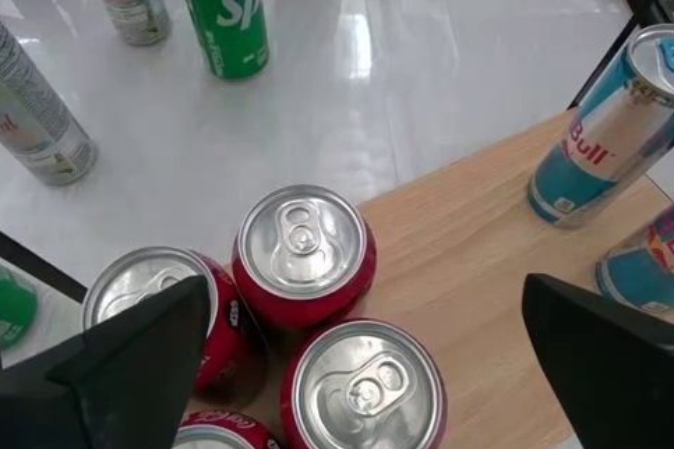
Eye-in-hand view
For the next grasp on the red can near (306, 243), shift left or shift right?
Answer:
left
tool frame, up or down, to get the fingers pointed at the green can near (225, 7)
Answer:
up
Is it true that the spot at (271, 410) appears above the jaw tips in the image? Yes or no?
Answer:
no
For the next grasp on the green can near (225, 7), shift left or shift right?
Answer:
left
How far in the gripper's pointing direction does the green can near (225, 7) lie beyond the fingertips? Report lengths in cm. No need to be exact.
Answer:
31 cm
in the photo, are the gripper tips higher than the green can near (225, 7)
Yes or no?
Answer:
no
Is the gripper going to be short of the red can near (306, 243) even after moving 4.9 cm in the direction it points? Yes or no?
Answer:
yes
